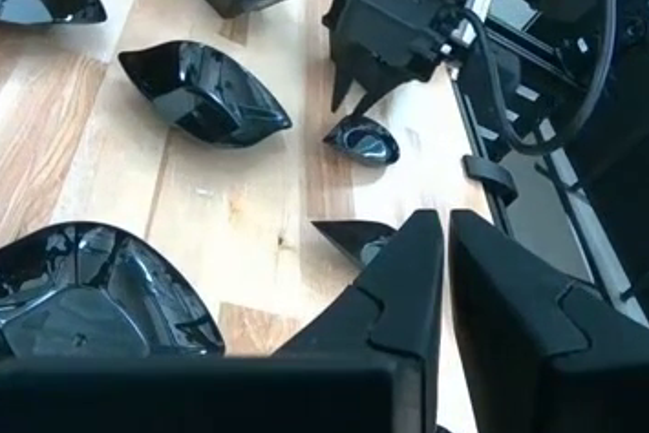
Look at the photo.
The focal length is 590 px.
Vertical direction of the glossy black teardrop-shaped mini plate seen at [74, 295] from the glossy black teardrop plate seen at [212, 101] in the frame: down
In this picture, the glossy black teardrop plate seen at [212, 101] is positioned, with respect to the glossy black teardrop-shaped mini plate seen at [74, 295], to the right.
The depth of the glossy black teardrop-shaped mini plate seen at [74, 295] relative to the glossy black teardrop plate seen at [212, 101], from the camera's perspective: closer.
